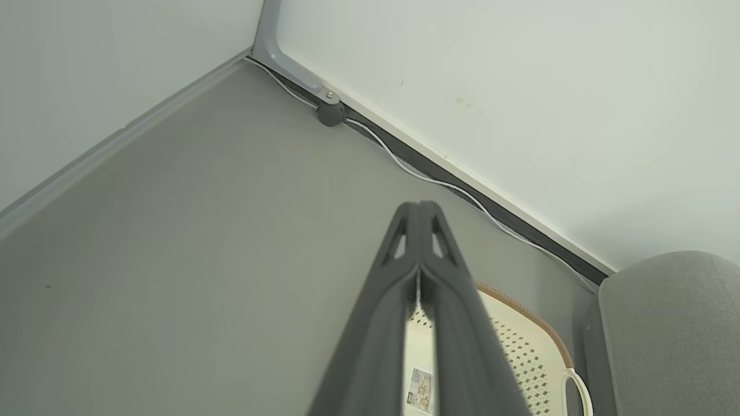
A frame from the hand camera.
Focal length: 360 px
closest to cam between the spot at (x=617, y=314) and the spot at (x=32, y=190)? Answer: The spot at (x=32, y=190)
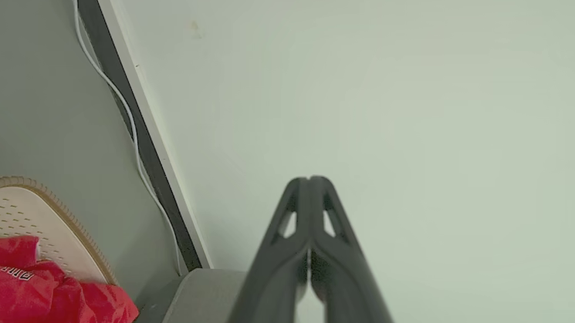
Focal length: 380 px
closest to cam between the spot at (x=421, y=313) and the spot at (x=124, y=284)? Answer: The spot at (x=124, y=284)
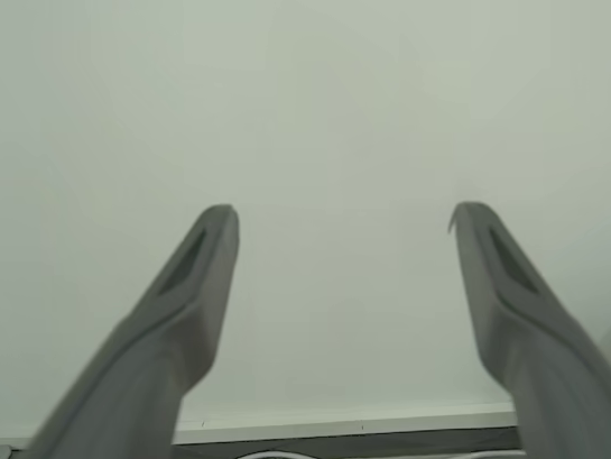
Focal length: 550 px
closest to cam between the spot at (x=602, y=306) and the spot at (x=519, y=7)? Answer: The spot at (x=519, y=7)
